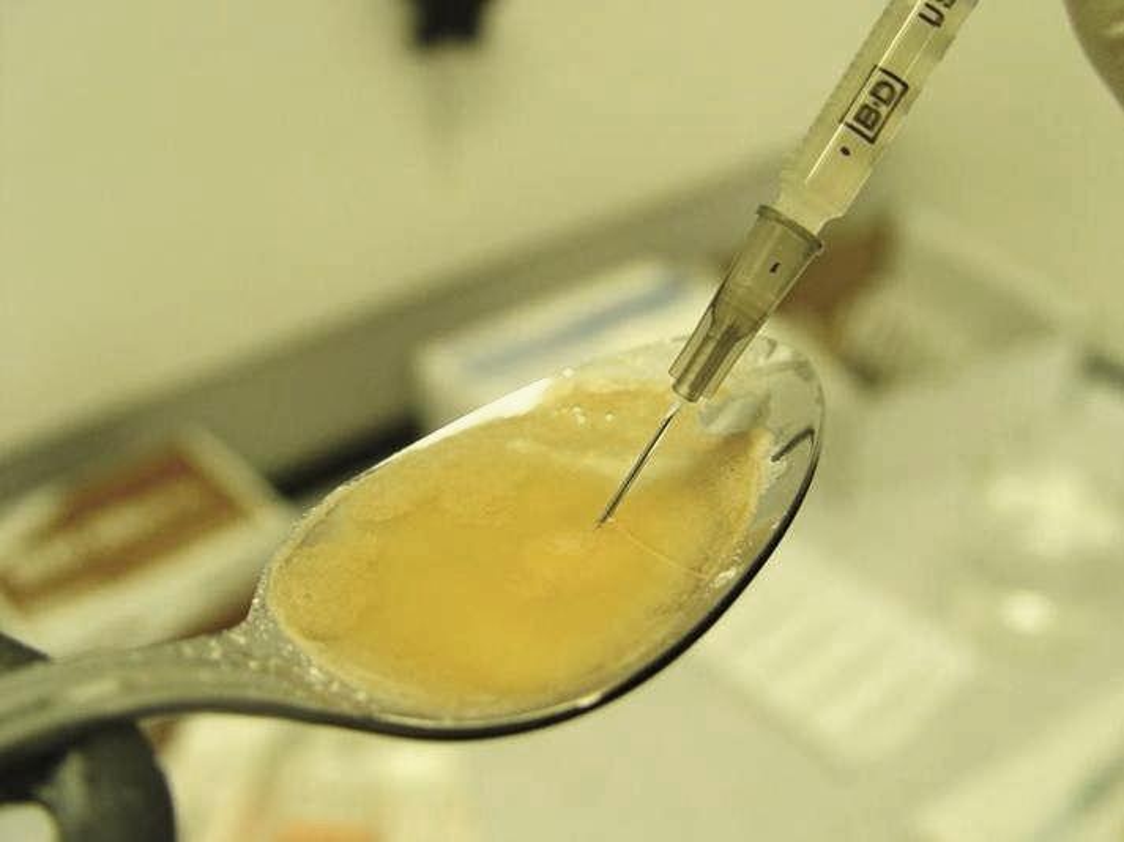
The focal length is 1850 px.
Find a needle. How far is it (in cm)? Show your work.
Pixel: (639, 464)
Edge pixels: (598, 525), (680, 401)
Size in pixels = √((680 - 598)² + (525 - 401)²) = 149 px
Actual size ≈ 1.3 cm
Depth = focal length · actual size / size in pixels = 1850 · 1.3 / 149 = 16.1 cm
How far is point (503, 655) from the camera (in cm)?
14.5
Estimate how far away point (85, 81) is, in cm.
22.1
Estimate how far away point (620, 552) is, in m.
0.15
